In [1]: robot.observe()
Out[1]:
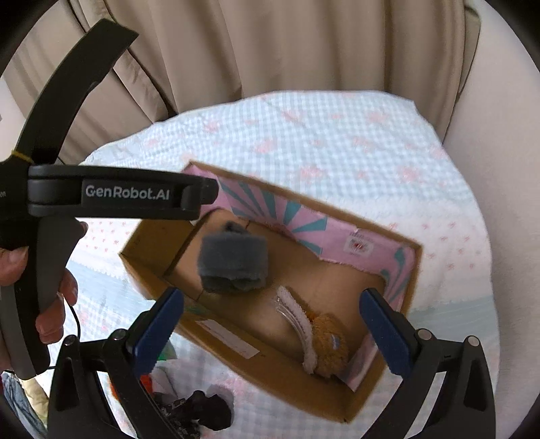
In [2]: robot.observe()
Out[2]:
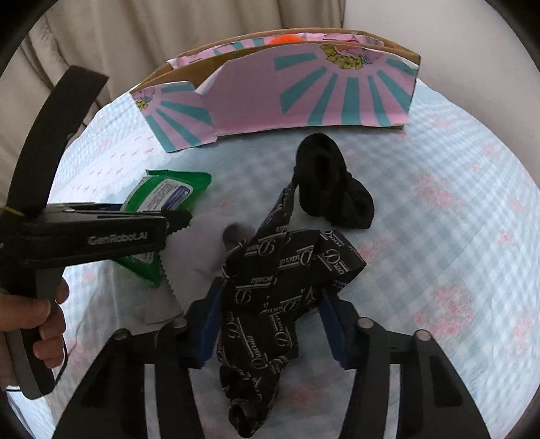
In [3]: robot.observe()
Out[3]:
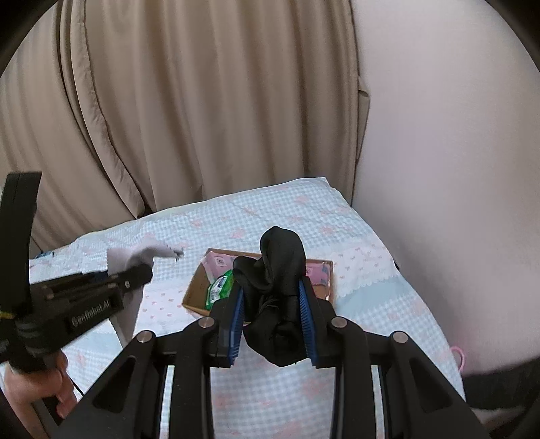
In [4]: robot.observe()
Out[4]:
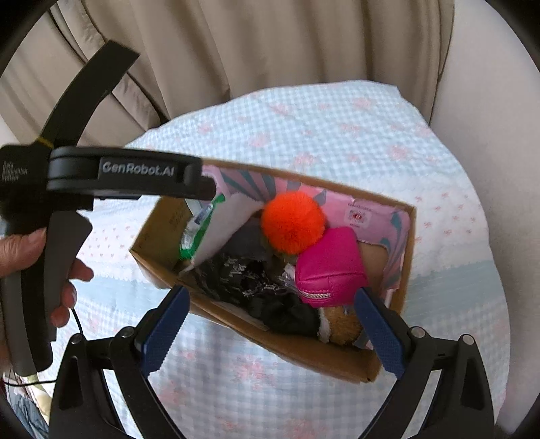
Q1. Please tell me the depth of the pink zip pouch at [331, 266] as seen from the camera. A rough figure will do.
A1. 18 cm.

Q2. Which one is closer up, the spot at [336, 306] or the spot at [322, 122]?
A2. The spot at [336, 306].

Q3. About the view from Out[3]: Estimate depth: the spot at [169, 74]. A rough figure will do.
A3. 56 cm.

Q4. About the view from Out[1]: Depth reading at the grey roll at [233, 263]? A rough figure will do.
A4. 22 cm.

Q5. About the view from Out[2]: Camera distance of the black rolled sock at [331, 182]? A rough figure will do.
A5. 13 cm.

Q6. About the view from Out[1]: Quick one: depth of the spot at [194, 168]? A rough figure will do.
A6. 28 cm.

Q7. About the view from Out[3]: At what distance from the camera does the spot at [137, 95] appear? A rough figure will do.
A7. 51 cm.

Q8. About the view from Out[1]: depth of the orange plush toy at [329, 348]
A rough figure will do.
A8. 17 cm.

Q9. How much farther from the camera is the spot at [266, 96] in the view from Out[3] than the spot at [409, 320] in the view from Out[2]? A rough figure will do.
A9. 59 cm.

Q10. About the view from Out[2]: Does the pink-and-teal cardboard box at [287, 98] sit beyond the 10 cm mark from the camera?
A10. Yes.

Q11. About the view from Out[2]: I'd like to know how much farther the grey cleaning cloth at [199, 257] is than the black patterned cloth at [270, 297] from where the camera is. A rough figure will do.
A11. 4 cm.

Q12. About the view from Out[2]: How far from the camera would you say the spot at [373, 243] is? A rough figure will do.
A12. 13 cm.

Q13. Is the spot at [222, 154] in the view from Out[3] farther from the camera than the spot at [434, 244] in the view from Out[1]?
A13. Yes.

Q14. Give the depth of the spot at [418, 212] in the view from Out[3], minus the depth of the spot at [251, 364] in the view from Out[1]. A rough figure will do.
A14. 41 cm.

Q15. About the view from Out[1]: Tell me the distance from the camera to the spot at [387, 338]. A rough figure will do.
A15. 7 cm.

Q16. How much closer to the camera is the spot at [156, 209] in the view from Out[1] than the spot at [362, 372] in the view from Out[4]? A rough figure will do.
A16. 3 cm.

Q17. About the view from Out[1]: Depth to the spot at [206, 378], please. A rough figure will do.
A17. 22 cm.

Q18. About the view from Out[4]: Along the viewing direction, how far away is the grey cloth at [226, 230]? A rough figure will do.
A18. 23 cm.

